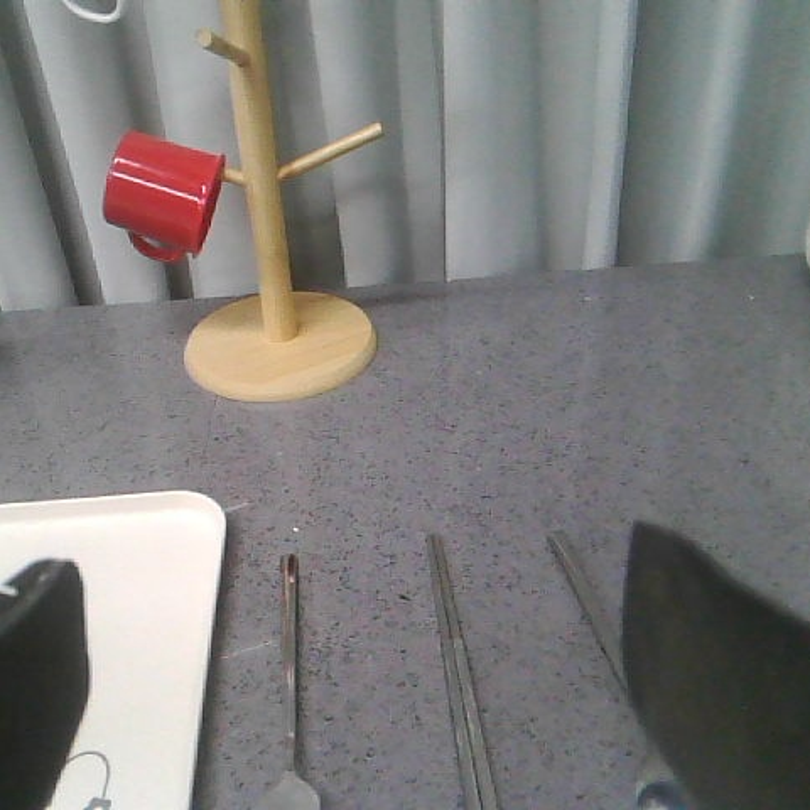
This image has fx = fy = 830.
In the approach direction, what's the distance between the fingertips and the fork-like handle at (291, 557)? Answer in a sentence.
The axial distance from the jaws to the fork-like handle at (291, 557) is 0.298 meters.
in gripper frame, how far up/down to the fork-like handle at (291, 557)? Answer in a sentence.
The gripper's vertical error to the fork-like handle at (291, 557), expressed in its own frame, is 0.179 meters down.
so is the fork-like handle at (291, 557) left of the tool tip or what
yep
